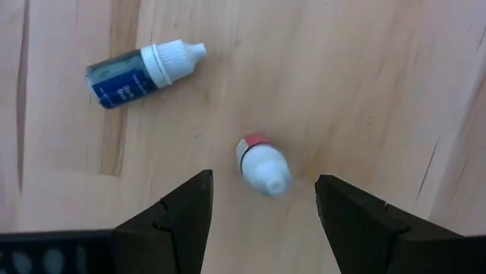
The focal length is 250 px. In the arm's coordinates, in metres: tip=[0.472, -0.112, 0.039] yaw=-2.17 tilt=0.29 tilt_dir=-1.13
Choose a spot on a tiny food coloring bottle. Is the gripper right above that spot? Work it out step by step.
Tiny food coloring bottle: pixel (261, 164)
Where the gripper would land: (267, 182)
Error right in the picture: about -0.007 m
Error up in the picture: about 0.011 m
Picture right, in the arm's axes = (cos(yaw), sin(yaw)) = (cos(-2.17), sin(-2.17)) = (-0.564, -0.826)
Picture up, in the arm's axes = (-sin(yaw), cos(yaw)) = (0.826, -0.564)
Move = error right * picture right + error up * picture up = -0.007 * (-0.564, -0.826) + 0.011 * (0.826, -0.564) = (0.013, 0.000) m
New position = tip + move = (0.472, -0.112) + (0.013, 0.000) = (0.485, -0.112) m
Distance to move = sqrt(0.013^2 + 0.000^2) = 0.013 m
Lined up (within 0.02 m)? 0.013 < 0.02, so yes
